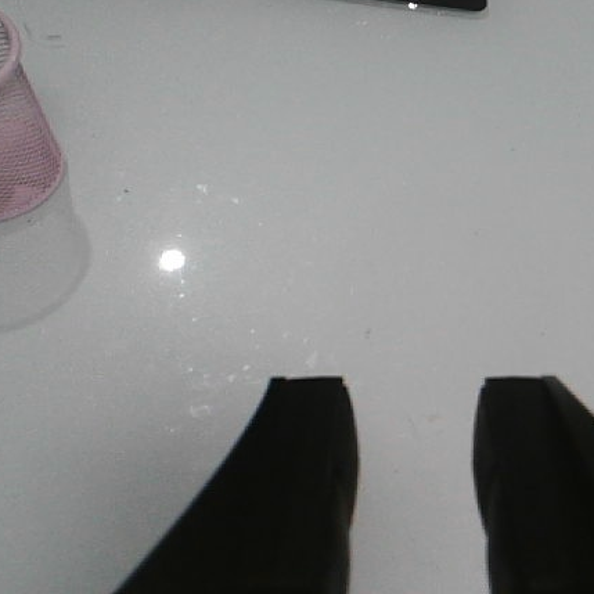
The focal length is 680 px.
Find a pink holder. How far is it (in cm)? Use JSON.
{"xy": [10, 157], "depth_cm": 39.0}
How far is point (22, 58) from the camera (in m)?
0.49
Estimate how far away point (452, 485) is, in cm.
36.4
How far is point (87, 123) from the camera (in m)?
0.47
